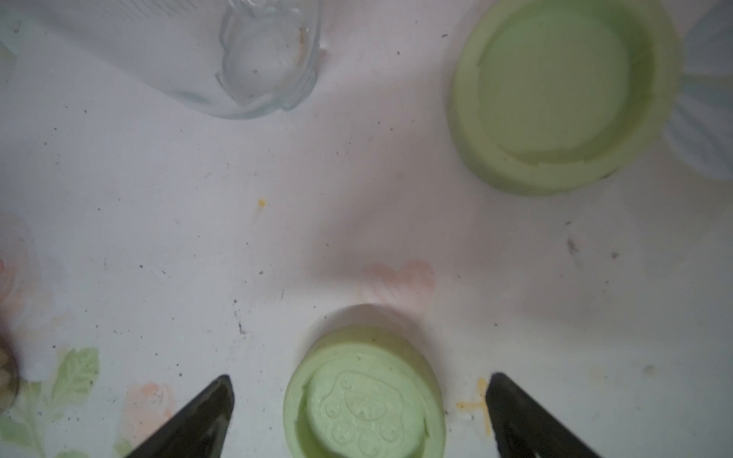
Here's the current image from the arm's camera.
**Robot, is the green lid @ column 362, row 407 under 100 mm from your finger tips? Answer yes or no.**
yes

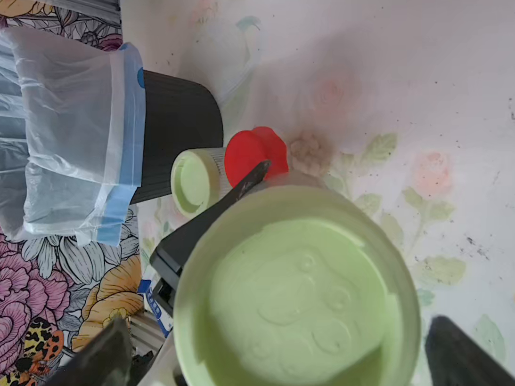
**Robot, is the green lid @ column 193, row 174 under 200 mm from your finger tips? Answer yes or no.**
no

